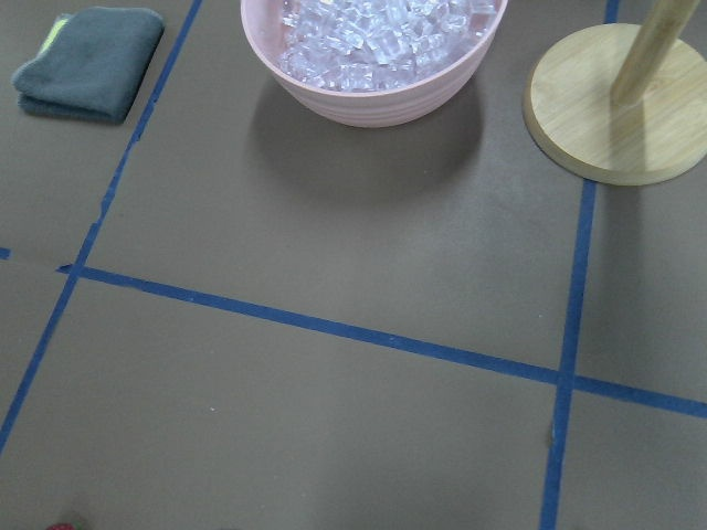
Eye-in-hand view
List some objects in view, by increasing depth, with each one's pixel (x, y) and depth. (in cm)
round wooden stand: [614, 104]; 40.5 cm
pink bowl: [261, 19]; 40.5 cm
folded gray cloth: [94, 67]; 49.4 cm

